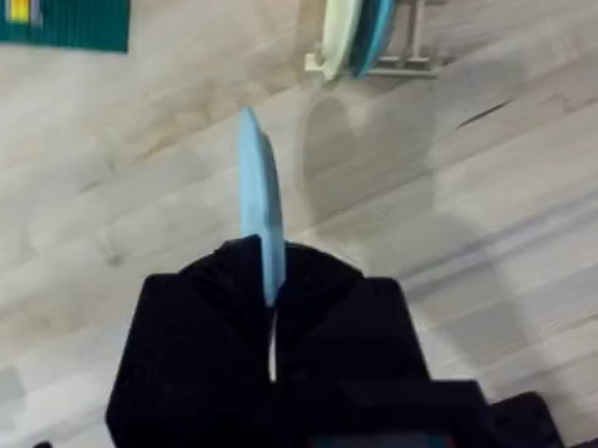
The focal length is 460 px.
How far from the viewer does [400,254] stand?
1.546 feet

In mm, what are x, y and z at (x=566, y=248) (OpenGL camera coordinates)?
(258, -23, -462)

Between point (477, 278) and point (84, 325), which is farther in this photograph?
point (84, 325)

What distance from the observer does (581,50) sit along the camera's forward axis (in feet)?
1.432

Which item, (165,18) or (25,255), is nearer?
(165,18)

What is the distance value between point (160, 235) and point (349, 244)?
20.1 centimetres

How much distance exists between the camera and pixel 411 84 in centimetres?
44.8

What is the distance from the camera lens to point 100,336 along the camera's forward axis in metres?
0.503

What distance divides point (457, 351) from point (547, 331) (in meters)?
0.088

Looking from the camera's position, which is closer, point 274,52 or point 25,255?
point 274,52

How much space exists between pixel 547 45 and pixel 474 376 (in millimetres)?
330

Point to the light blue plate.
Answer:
[259,199]

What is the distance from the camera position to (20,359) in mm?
512

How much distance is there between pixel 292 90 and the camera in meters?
0.454

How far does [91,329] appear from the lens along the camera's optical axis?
1.647ft

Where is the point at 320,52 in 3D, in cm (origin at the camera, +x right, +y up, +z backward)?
(2.0, 16.3, -43.4)

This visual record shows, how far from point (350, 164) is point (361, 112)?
0.052 metres

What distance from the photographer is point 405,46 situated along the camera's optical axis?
442 millimetres
